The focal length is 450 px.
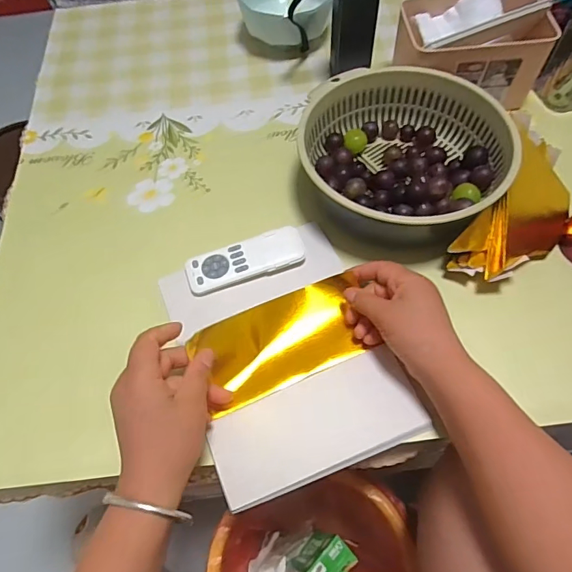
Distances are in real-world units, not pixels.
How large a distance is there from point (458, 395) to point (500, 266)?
161mm

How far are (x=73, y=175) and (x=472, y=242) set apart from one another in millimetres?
492

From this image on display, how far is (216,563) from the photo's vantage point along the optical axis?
55.3 cm

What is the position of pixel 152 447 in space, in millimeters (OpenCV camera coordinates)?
(-96, 116, 325)

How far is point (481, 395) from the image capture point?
1.139 feet

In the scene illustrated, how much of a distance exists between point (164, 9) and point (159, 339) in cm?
65.0

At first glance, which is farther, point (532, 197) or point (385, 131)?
point (385, 131)

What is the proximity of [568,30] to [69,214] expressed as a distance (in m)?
0.626

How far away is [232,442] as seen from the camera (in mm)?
399

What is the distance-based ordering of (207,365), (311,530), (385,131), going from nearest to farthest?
(207,365)
(385,131)
(311,530)

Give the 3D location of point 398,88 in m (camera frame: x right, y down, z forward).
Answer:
(0.137, -0.242, 0.554)

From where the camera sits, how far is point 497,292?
0.467 metres

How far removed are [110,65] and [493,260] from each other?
0.626 meters

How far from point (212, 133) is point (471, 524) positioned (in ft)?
1.735

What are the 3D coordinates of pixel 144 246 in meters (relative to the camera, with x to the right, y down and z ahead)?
(-0.167, -0.047, 0.532)

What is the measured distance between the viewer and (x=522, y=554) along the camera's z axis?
317 millimetres

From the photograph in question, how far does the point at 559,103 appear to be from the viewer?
0.591 m

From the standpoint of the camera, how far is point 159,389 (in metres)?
0.342

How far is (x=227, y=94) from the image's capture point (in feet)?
2.132

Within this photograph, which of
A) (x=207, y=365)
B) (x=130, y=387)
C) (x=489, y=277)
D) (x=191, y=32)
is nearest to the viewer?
(x=130, y=387)

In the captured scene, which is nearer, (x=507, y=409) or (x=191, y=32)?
(x=507, y=409)

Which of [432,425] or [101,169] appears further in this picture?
[101,169]

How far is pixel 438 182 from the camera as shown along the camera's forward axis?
0.486 m
